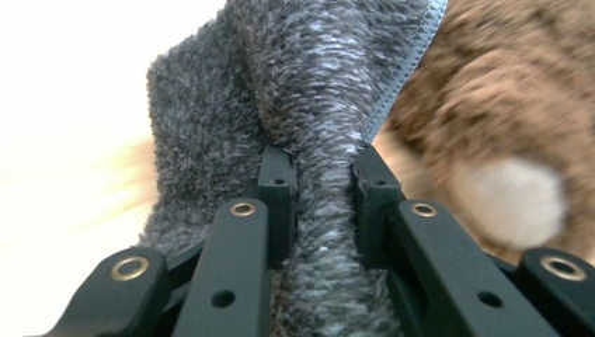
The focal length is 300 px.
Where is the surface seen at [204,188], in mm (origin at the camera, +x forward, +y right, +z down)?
(129, -39, 9)

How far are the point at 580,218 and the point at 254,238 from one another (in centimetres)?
13.4

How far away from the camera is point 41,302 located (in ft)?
0.404

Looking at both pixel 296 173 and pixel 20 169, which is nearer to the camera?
pixel 296 173

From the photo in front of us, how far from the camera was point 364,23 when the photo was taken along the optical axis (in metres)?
0.098

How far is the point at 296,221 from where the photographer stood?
0.091 meters

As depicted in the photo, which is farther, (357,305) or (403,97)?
(403,97)

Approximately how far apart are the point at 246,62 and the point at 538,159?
12.4 centimetres

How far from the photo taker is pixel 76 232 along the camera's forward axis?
14.2 cm

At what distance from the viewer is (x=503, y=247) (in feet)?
0.452

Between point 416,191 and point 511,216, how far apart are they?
0.074 meters

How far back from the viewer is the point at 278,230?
0.281ft

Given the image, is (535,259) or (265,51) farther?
(265,51)

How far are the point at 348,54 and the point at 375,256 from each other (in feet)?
0.205

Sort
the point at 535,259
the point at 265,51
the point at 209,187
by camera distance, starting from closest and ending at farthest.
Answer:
the point at 535,259
the point at 265,51
the point at 209,187

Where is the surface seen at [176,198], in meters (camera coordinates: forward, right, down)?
(0.133, -0.053, 0.014)

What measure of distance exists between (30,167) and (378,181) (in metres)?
0.174

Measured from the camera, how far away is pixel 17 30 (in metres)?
0.210

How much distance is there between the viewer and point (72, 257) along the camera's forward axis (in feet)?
0.443

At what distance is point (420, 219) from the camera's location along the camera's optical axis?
70mm

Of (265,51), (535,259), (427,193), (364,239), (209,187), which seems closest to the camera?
(535,259)

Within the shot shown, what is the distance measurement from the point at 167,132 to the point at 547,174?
164 mm

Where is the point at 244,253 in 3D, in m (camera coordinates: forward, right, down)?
(0.061, -0.010, 0.017)
